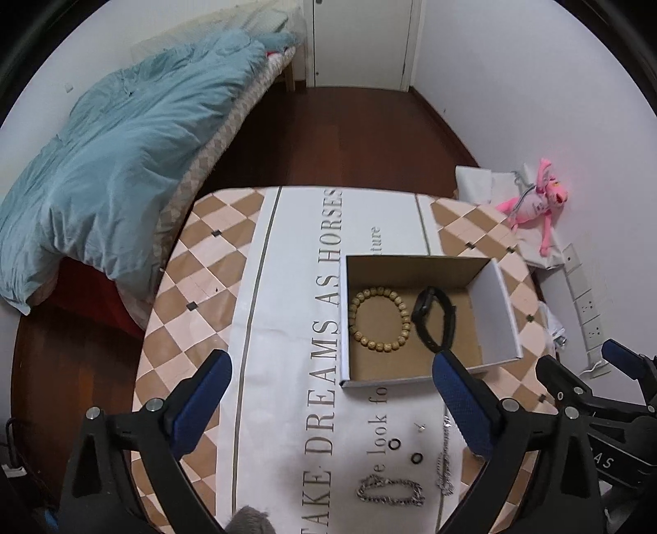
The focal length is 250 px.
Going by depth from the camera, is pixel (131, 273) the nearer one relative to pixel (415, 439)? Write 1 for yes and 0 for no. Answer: 0
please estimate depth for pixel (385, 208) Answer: I'd say 14.8 inches.
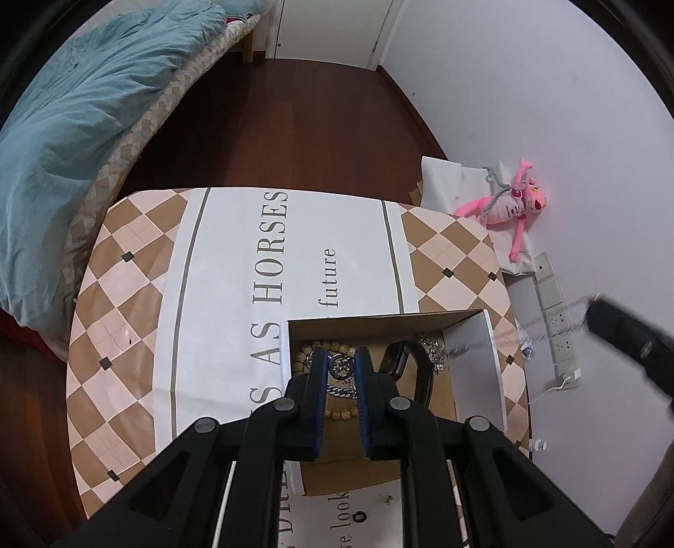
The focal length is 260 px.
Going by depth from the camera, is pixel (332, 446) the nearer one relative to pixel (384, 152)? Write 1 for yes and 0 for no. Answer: 1
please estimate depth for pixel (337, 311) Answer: I'd say 10.0 inches.
